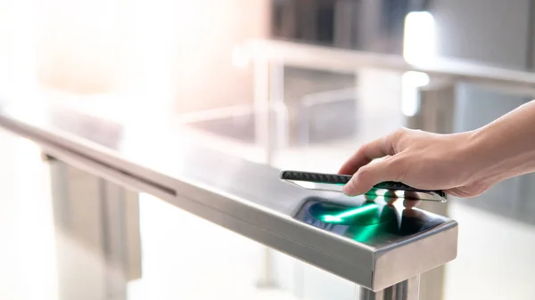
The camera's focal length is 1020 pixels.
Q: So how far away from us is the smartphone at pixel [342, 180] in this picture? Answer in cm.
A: 91.4 centimetres
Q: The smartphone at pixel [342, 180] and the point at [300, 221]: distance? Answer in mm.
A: 88 millimetres
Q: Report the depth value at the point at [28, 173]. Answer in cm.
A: 122.3 centimetres
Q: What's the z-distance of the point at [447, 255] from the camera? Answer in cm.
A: 83.7 centimetres
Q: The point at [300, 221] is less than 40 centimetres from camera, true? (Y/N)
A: N
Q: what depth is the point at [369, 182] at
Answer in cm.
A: 87.0 centimetres
